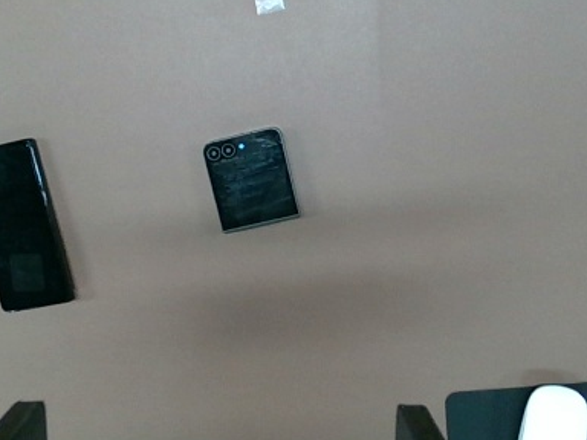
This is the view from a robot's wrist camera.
Input: Would you say the long slim black slab @ (x=19, y=222) sits under 40 centimeters away from the camera? Reply YES or NO.
Output: NO
Input: Say the depth of the white mouse @ (x=551, y=439). Use cm. Just the number.
Output: 56.9
Input: is point (x=81, y=422) further away than 30 centimeters from cam
Reply YES or NO.
Output: YES
Input: Report the depth value at point (x=304, y=394). Use cm. Just the number.
Output: 58.7
Input: Distance of the white mouse @ (x=551, y=439) relative to the long slim black slab @ (x=19, y=222)? Use cm. Just the number.
Output: 53.5
Input: how about point (x=387, y=98), is it farther than 20 centimeters from the camera
Reply YES or NO.
Output: YES
Input: camera to point (x=45, y=171) distance pls
Use cm. Just the number.
Output: 53.7
